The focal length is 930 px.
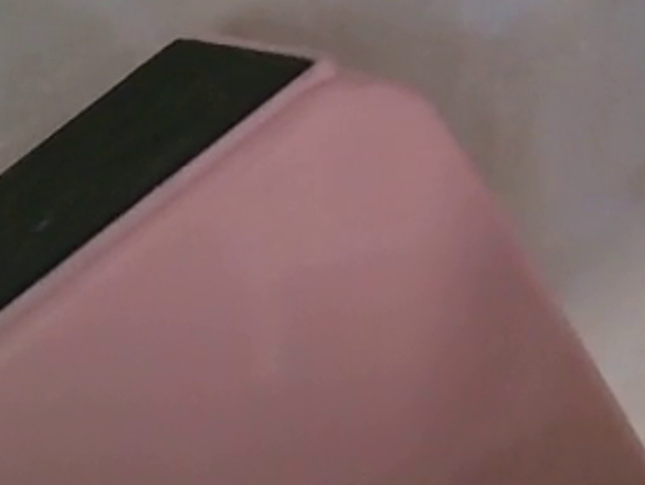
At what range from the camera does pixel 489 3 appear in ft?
0.425

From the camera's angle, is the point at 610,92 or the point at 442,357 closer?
the point at 442,357

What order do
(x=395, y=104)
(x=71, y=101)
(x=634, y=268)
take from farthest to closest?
(x=634, y=268) > (x=71, y=101) > (x=395, y=104)

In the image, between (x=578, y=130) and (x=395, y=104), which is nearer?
(x=395, y=104)

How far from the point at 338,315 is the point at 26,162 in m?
0.062

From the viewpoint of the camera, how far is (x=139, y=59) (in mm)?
126

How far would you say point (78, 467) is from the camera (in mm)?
74

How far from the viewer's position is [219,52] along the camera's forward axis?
0.105 metres

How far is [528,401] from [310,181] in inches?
1.14

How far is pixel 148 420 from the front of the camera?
0.245ft

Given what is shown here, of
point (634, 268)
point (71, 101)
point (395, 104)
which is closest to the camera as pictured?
point (395, 104)

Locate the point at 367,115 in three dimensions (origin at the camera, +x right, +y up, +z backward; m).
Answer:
(0.003, 0.010, -0.073)

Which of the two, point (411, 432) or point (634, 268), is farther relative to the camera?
point (634, 268)

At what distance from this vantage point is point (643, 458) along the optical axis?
0.091 meters

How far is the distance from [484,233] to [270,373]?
0.070 feet

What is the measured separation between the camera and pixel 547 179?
14.1cm

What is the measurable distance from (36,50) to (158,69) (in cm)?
2.0

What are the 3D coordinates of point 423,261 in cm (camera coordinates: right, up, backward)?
(0.8, -0.2, -7.7)

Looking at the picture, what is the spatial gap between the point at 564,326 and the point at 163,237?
3.7cm

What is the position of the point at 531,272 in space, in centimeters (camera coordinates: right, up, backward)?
(1.8, -0.3, -8.1)

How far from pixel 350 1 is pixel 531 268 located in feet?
0.195

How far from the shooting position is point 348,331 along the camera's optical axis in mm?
77

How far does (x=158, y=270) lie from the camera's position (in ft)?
0.235
